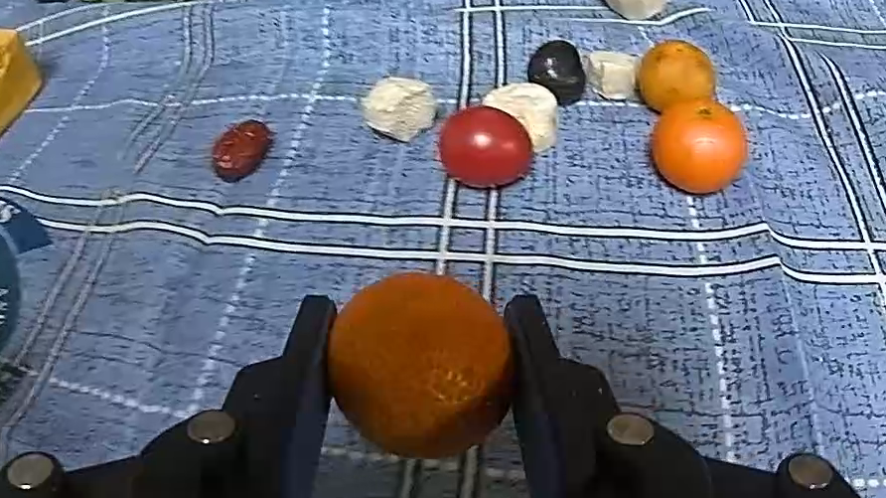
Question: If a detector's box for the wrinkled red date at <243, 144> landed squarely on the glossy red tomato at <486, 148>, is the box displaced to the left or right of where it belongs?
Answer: Right

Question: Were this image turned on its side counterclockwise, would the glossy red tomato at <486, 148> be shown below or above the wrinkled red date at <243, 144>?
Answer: Above

